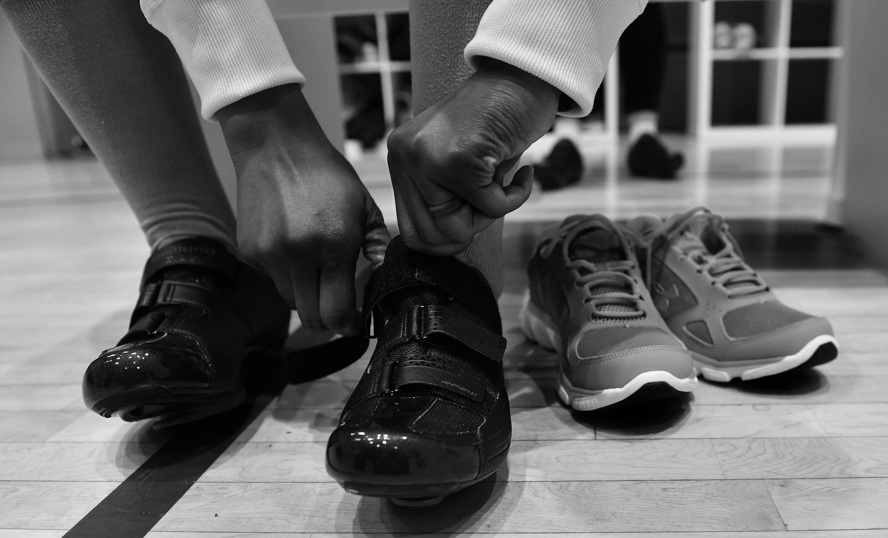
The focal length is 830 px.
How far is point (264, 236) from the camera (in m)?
0.563
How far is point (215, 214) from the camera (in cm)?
74.6
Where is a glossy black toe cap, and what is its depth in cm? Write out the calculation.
Location: (399, 457)
Opposite edges: (327, 453), (479, 461)
Apparent size = sqrt((479 - 327)^2 + (461 - 453)^2) = 152 px
Actual size: about 8.8 cm
Depth = focal length * actual size / apparent size = 830 * 8.8 / 152 = 48.1 cm
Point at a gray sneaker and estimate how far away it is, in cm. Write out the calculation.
Location: (723, 302)
Opposite edges: (633, 218), (809, 366)
Apparent size = sqrt((809 - 633)^2 + (366 - 218)^2) = 230 px
Actual size: about 19.7 cm
Depth = focal length * actual size / apparent size = 830 * 19.7 / 230 = 71.1 cm
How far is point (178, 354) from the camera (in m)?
0.591
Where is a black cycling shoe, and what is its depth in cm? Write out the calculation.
Location: (425, 385)
Opposite edges: (406, 502), (444, 257)
Apparent size = sqrt((444 - 406)^2 + (502 - 257)^2) = 248 px
Actual size: about 15.8 cm
Depth = focal length * actual size / apparent size = 830 * 15.8 / 248 = 52.9 cm
